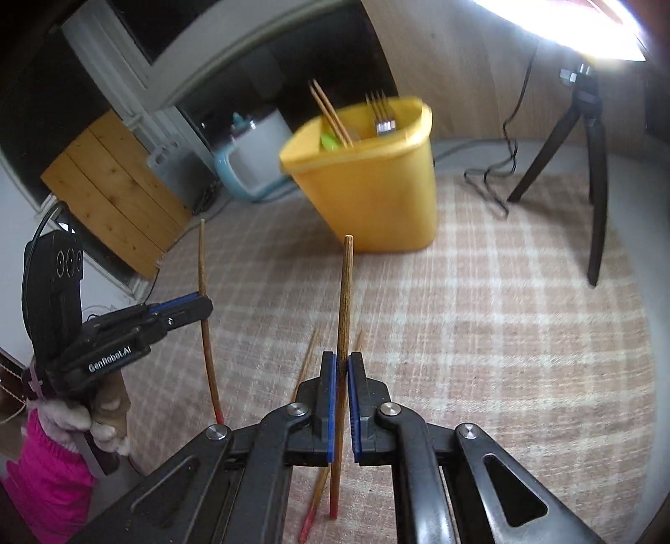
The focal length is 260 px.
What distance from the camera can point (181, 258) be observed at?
522 mm

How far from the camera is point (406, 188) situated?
0.202 m

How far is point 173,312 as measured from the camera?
0.547 feet

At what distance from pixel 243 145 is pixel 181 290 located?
0.998 ft

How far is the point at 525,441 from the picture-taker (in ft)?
0.446

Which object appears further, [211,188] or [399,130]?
[211,188]

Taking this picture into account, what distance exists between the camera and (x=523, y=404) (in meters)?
0.153

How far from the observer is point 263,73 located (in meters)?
0.435

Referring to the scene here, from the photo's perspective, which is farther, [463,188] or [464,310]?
[463,188]

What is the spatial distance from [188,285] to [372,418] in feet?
1.564

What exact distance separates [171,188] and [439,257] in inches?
28.12

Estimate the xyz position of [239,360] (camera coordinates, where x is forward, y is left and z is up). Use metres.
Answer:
(0.292, 0.120, -0.087)

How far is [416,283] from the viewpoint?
10.08 inches

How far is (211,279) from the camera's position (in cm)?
41.3

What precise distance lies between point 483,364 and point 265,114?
0.533m

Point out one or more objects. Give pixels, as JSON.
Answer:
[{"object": "cable", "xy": [486, 188]}]

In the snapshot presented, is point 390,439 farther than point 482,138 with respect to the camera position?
No

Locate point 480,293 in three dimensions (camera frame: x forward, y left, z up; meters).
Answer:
(0.222, -0.138, -0.004)
